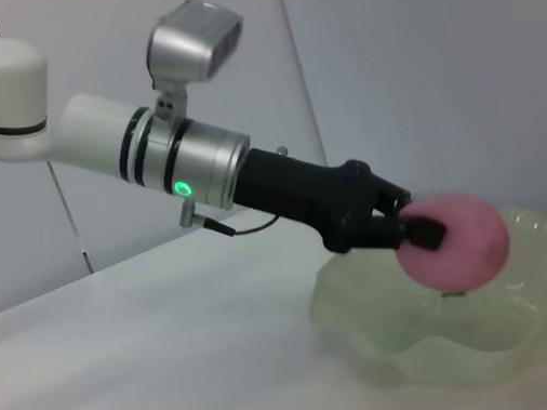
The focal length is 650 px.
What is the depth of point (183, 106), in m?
0.442
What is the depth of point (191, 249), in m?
0.845
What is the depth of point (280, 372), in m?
0.524
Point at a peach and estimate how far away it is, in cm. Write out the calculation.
Location: (462, 241)
Endpoints: (453, 194), (453, 292)
Span in the image = 292 - 194 = 98 px
Physical span: about 6.4 cm
Distance = focal length * physical span / span in the image = 650 * 6.4 / 98 = 42.4 cm
